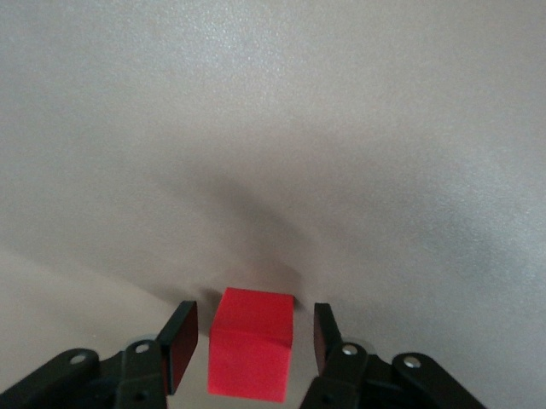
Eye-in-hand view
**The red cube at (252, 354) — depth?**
roughly 5 inches

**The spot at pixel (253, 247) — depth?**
roughly 6 inches

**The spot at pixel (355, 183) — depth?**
roughly 6 inches

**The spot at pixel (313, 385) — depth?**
roughly 3 inches

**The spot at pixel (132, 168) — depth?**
roughly 6 inches

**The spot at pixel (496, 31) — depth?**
roughly 5 inches

